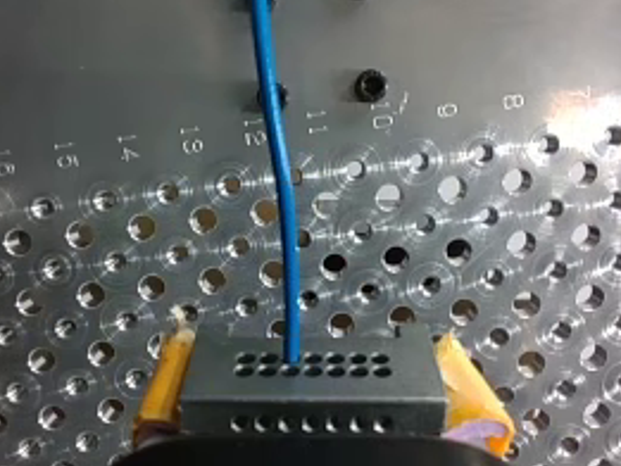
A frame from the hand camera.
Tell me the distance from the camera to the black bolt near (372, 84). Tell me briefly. Looks like 8.7 inches.
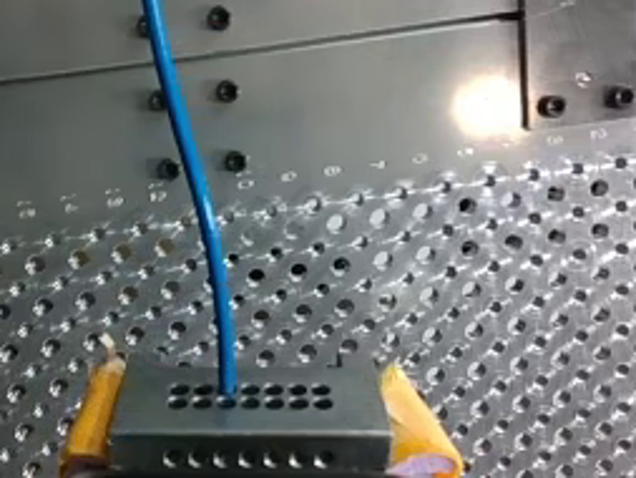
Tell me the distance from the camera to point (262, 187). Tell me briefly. Looks like 13.6 inches.
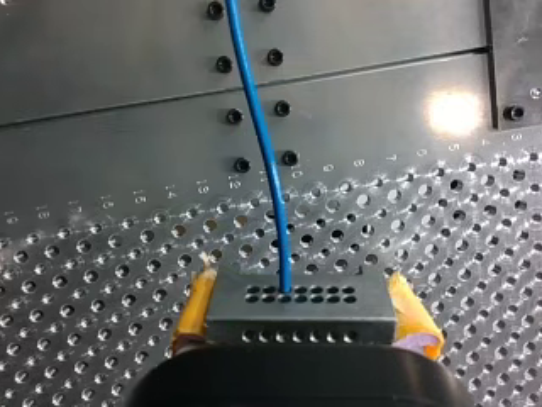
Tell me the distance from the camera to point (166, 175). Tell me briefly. Looks like 12.7 inches.
